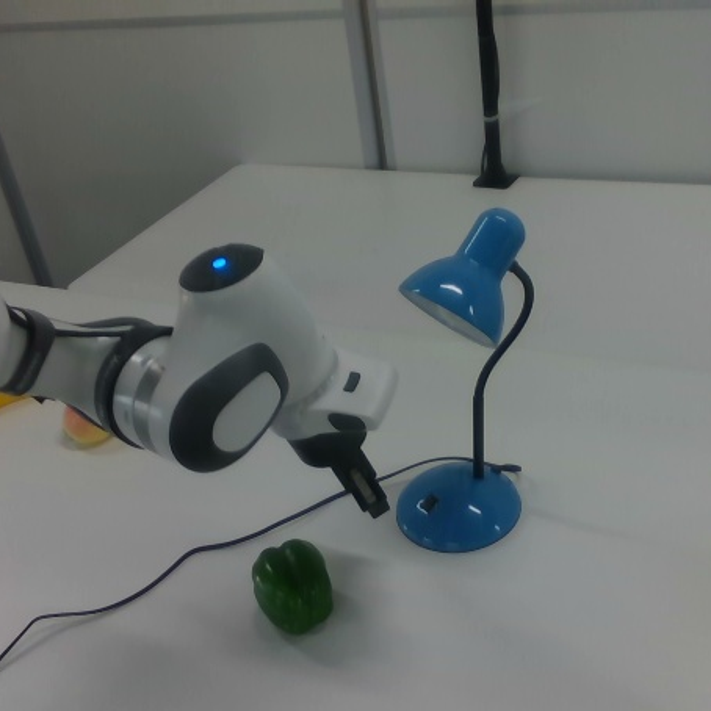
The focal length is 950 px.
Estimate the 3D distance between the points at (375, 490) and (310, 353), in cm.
16.8
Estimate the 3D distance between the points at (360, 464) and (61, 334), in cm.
29.6
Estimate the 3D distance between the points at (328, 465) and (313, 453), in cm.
2.2
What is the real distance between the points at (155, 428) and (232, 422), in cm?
5.8
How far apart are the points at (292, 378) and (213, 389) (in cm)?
9.0
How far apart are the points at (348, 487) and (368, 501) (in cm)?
4.7
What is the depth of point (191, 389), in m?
0.71
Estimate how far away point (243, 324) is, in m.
0.73
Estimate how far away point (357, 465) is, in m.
0.89
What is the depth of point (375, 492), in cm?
89.1
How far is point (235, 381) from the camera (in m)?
0.72
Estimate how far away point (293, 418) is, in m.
0.82
